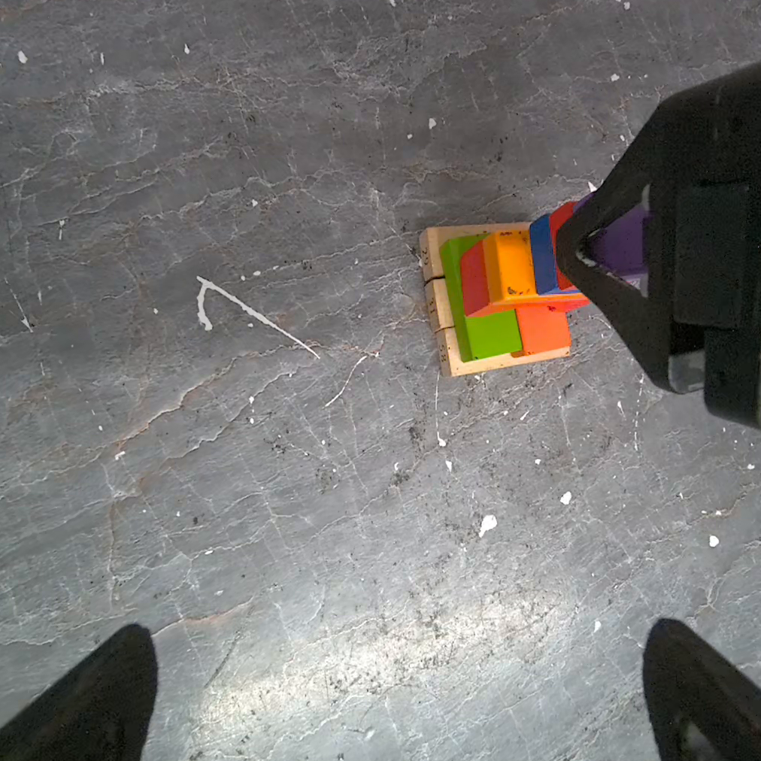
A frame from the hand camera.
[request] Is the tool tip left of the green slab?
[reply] yes
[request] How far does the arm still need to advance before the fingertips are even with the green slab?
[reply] 17.8 cm
